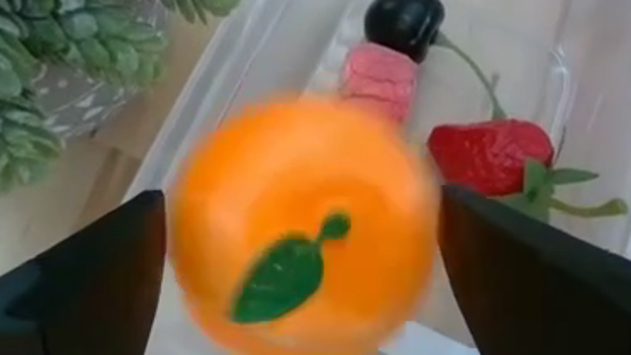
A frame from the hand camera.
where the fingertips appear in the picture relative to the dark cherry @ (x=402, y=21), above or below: Below
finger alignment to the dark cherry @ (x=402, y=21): 3.9 centimetres right / 2.4 centimetres up
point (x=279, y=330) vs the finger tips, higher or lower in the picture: Lower
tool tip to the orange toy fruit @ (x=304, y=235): 2.6 centimetres
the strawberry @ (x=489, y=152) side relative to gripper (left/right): Right
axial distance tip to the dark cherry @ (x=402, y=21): 7.9 centimetres
